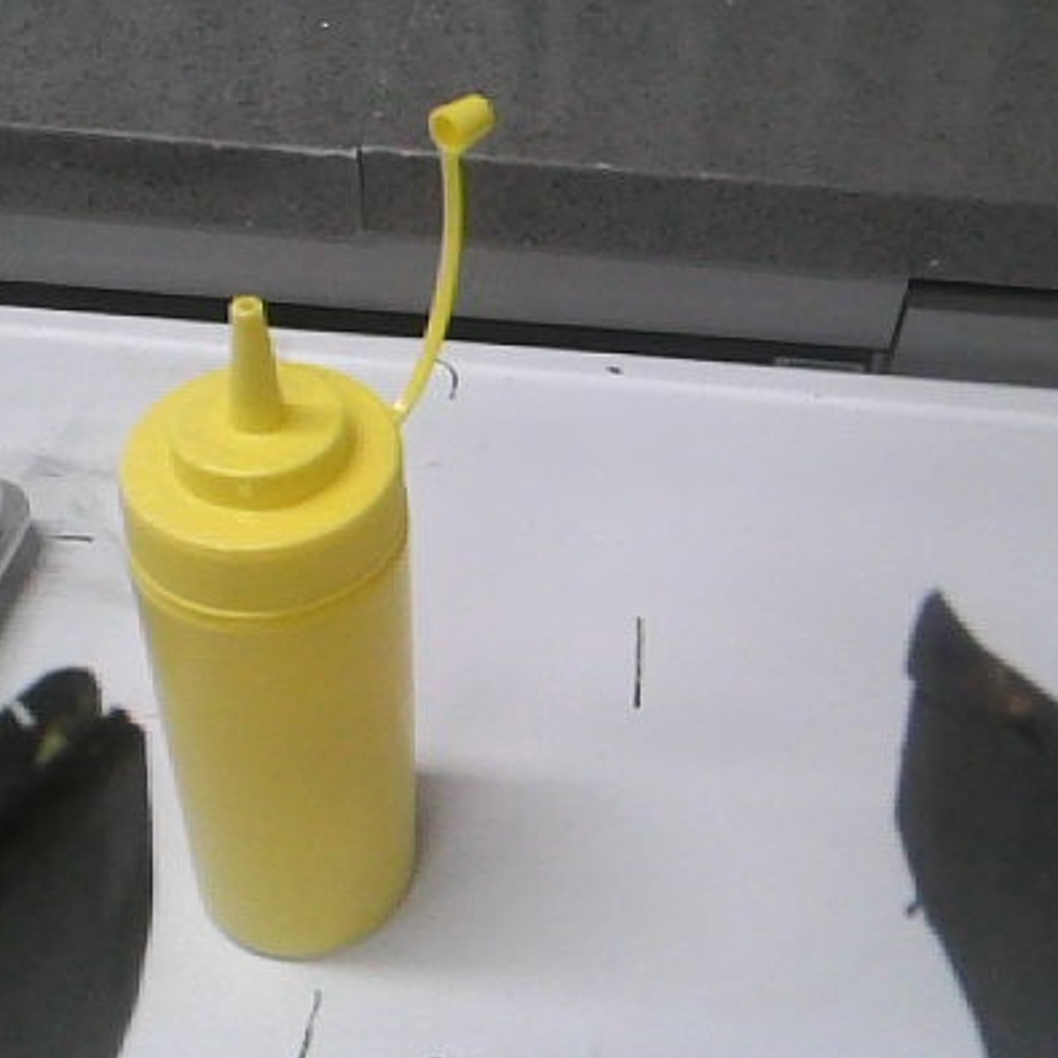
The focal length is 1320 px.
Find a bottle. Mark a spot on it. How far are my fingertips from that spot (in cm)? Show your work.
Where the fingertips would meet: pixel (521, 754), depth ≈ 11.7 cm
Bottle: pixel (266, 470), depth ≈ 26.4 cm
Ahead = object depth - fingertip depth = 26.4 - 11.7 = 14.7 cm
Right of the fingertips ≈ -4.7 cm
Down from the fingertips ≈ -1.6 cm
Total distance = √(ahead² + right² + down²) = √(14.7² + (-4.7)² + (-1.6)²) = 15.5 cm
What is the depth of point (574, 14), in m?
0.61
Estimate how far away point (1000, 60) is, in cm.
58.1
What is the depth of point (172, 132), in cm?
51.6
